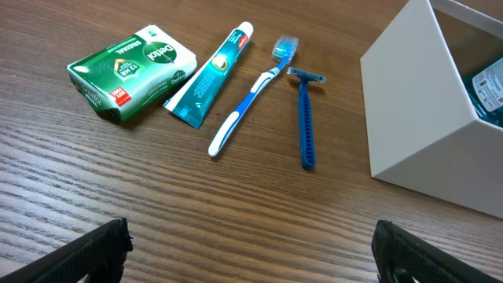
For a straight-on approach to the toothbrush seen at (285, 47), shift the end effector 39 mm to the right and 40 mm up.
The forward offset of the toothbrush seen at (285, 47) from the gripper's fingertips along the gripper's axis is 245 mm.
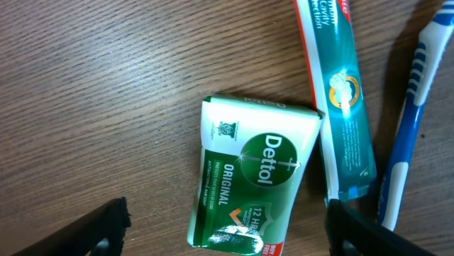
For a straight-on approach to the toothbrush, shift the end effector 97 mm to the right and 65 mm up.
The forward offset of the toothbrush from the gripper's fingertips along the gripper's axis is 44 mm.
